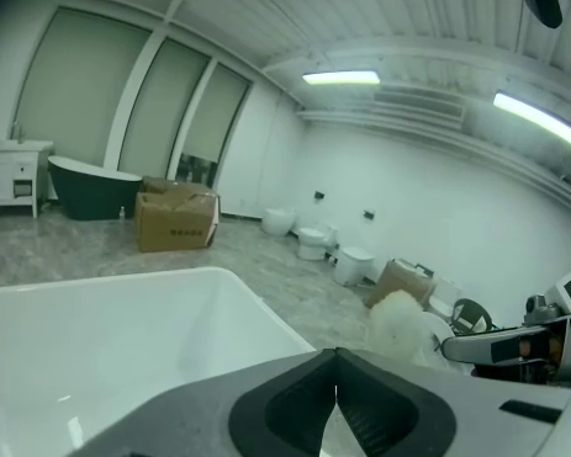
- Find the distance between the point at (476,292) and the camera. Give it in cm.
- 167.0 cm
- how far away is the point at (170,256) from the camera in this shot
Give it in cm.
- 187.0 cm
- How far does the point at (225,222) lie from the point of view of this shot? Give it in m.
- 3.512 m
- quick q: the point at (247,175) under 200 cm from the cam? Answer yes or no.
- No
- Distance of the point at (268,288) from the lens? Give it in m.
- 1.862 m
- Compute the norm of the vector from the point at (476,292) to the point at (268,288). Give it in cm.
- 287.0 cm
